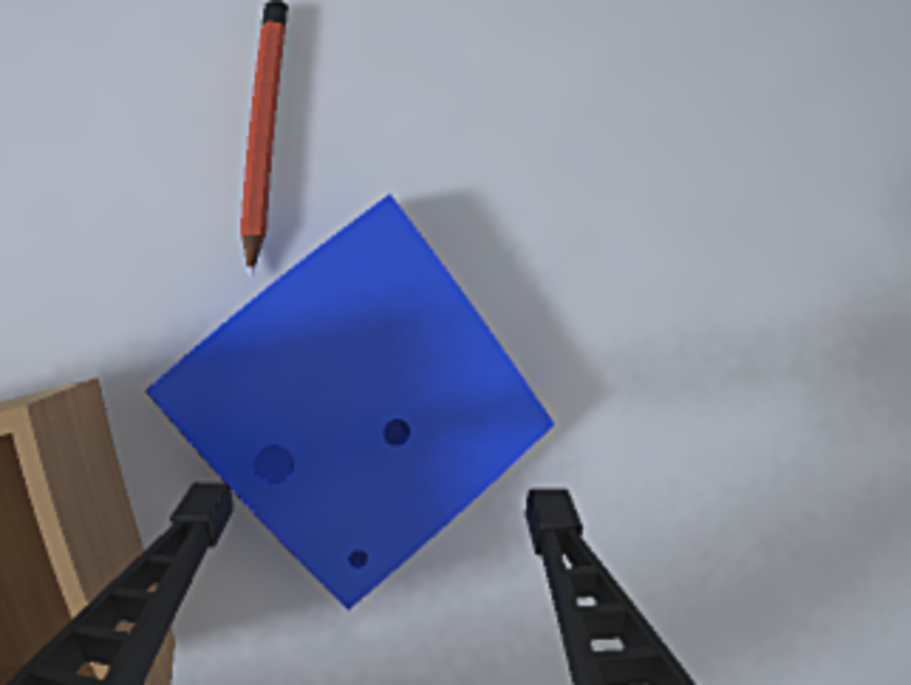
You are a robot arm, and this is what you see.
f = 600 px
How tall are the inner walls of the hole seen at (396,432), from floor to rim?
About 0.7 cm.
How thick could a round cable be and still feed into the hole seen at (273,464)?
About 1.1 cm.
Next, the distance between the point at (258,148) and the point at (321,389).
About 7.2 cm.
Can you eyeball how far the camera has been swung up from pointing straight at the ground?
About 22°.
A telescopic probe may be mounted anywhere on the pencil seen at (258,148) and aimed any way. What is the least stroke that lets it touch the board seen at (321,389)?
About 0.5 cm.
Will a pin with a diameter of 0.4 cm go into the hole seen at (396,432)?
Yes.
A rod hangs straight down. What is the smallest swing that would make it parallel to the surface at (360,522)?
About 90°.
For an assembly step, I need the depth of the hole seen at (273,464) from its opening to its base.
About 0.4 cm.
